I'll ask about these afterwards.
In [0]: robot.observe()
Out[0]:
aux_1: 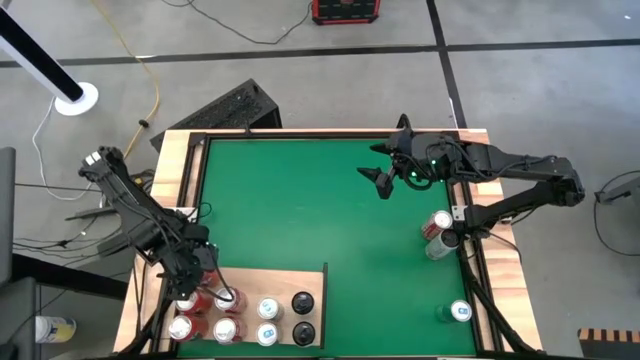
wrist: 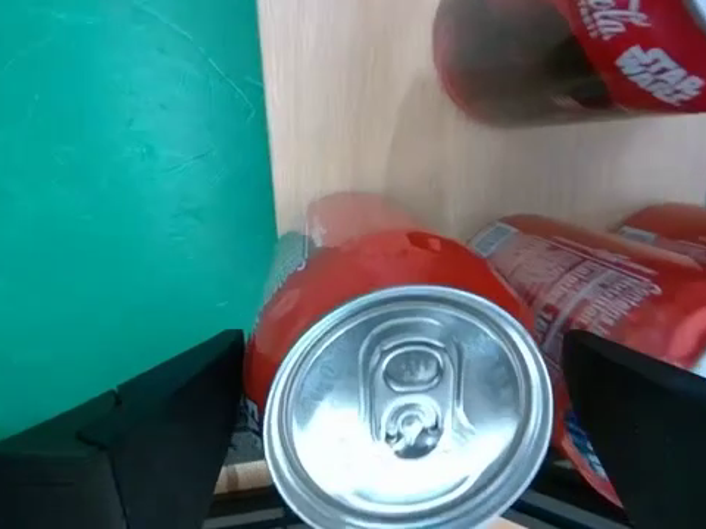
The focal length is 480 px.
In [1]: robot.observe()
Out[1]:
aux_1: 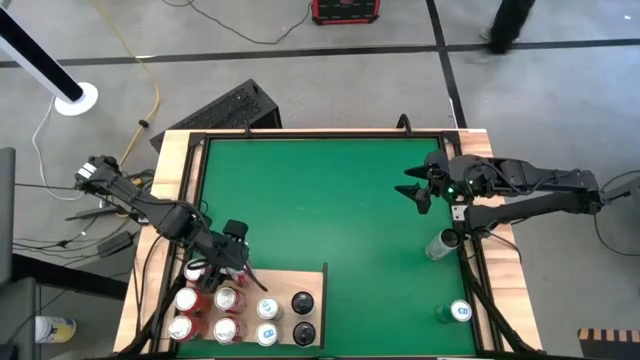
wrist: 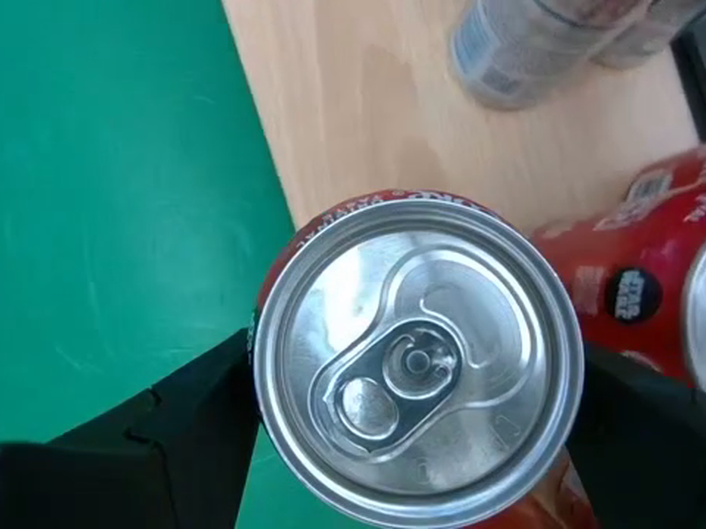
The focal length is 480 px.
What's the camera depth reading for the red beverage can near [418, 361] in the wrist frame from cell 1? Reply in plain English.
Depth: 8.3 centimetres.
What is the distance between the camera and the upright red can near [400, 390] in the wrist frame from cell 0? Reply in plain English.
About 8.4 centimetres from the camera.
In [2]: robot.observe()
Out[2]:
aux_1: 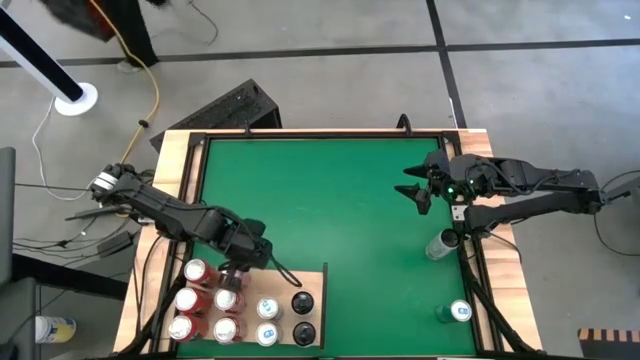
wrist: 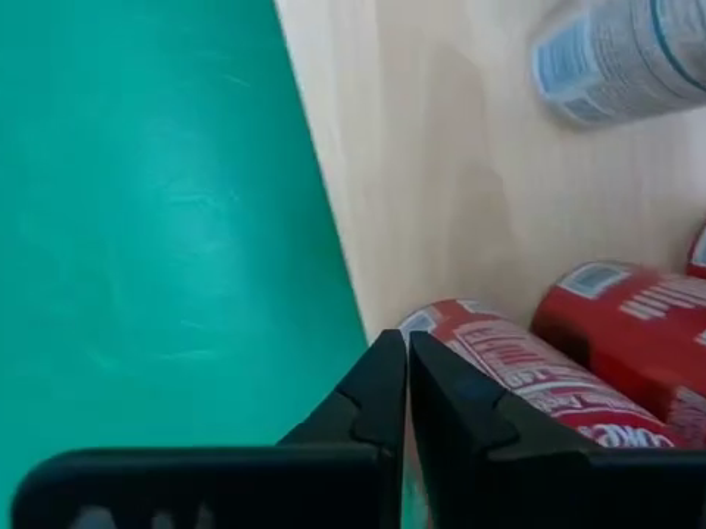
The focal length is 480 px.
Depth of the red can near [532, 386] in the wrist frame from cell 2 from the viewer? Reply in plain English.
I'd estimate 11.9 centimetres.
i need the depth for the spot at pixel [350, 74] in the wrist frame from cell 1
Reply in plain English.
Close to 21.0 centimetres.
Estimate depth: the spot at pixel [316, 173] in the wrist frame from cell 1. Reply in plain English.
About 20.5 centimetres from the camera.
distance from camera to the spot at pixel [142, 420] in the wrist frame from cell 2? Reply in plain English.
23.4 centimetres, roughly.
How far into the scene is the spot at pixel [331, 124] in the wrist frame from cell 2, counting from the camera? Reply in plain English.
Its depth is about 18.1 centimetres.
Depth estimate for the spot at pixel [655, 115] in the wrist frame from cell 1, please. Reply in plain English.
22.1 centimetres from the camera.
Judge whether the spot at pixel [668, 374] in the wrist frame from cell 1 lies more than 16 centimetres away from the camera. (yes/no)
no
